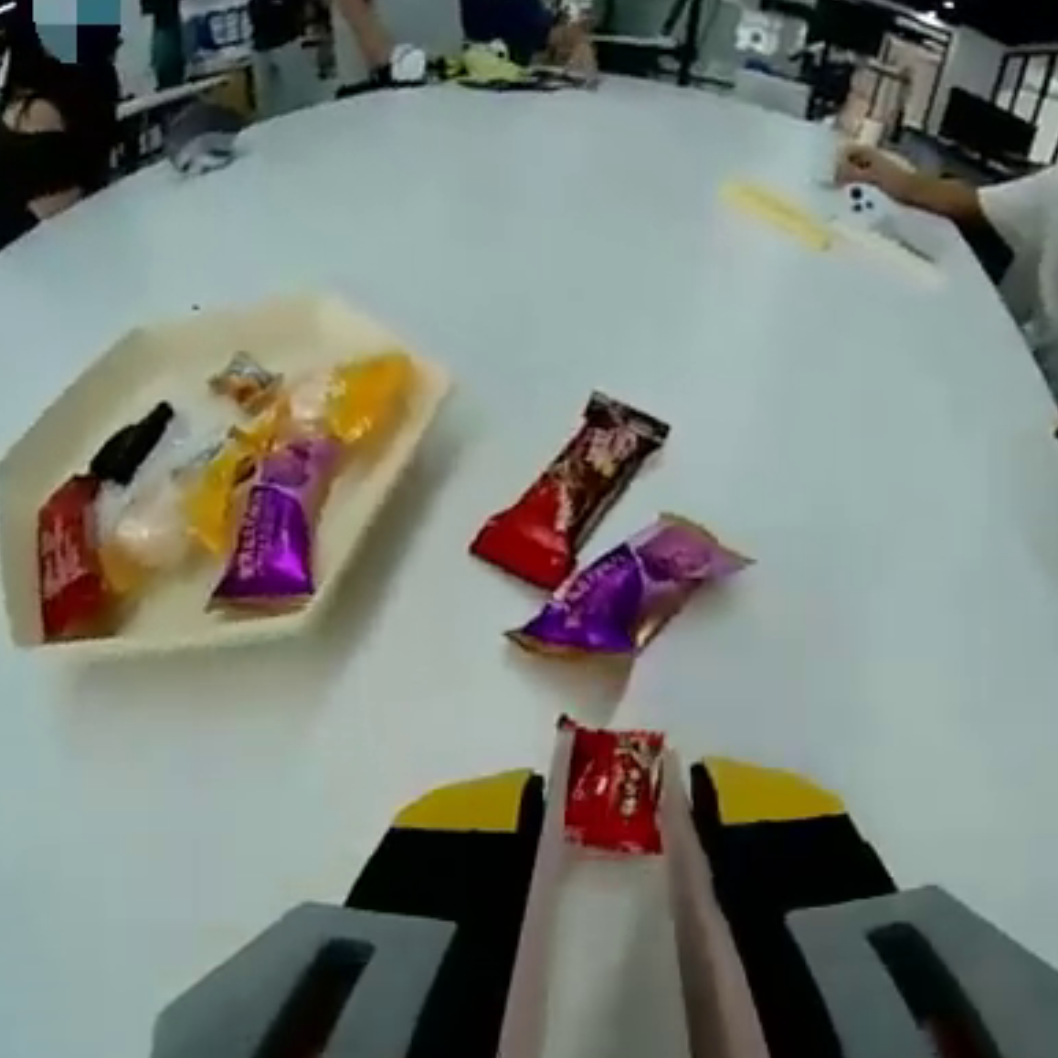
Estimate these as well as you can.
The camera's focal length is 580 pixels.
Find the distance between the dark red bar wrapper at (535, 538) and the purple wrapper at (637, 585). (in centimetres) 4.1
need width of the purple wrapper at (637, 585)
(in centimetres) 3.1
